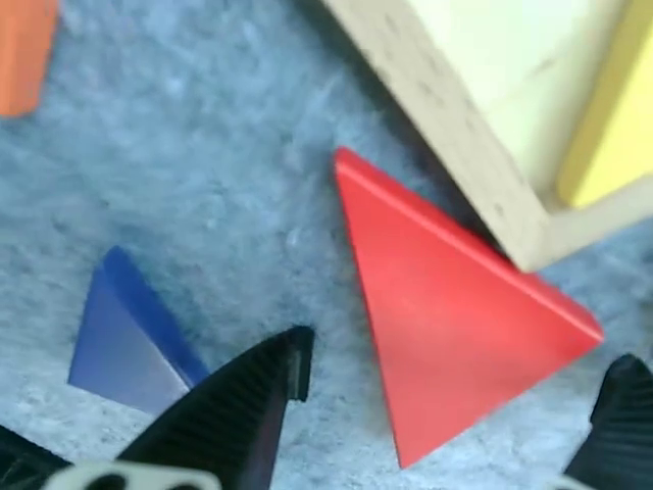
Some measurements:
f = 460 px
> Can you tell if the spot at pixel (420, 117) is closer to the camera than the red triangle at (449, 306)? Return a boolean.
true
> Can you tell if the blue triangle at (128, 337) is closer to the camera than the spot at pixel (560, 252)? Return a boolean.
false
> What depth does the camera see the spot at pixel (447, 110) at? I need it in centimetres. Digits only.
7.2
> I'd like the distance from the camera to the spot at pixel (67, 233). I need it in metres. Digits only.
0.100
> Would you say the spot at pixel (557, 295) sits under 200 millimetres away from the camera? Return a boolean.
true
